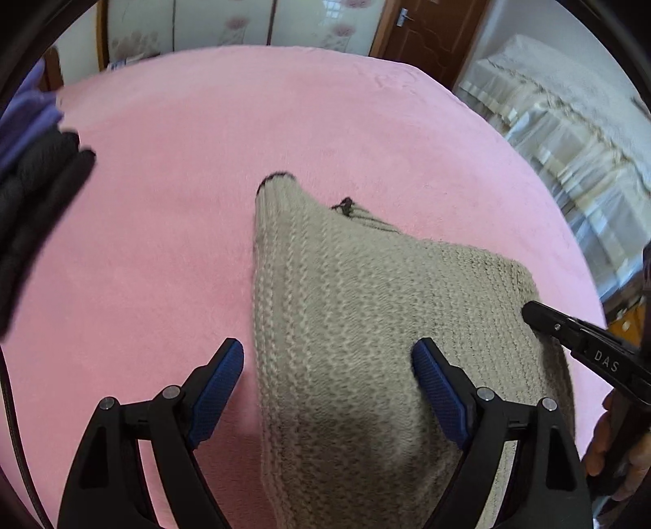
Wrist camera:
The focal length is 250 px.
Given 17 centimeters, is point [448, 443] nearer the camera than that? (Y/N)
Y.
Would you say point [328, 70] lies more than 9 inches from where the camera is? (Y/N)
Y.
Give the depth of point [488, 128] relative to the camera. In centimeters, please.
49.6 centimeters.
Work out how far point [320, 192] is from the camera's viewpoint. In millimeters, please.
224 millimeters.
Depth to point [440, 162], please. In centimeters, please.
30.3 centimeters.
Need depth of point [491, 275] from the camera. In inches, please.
6.7 inches.
